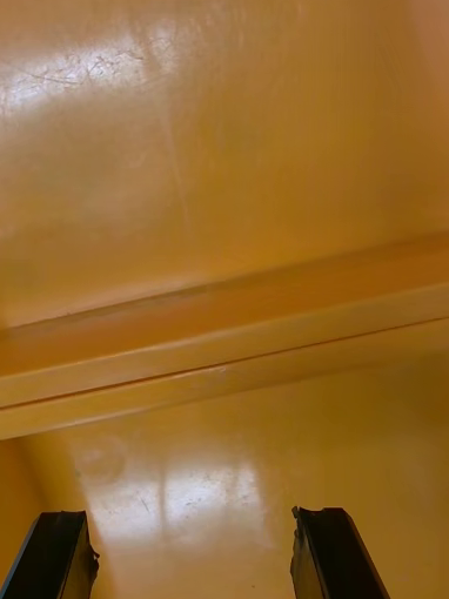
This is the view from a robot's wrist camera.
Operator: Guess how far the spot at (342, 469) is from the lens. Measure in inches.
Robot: 11.5
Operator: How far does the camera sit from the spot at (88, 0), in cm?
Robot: 21.8
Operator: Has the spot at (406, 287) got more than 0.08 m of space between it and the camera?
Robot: yep
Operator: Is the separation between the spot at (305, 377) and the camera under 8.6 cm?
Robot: nope
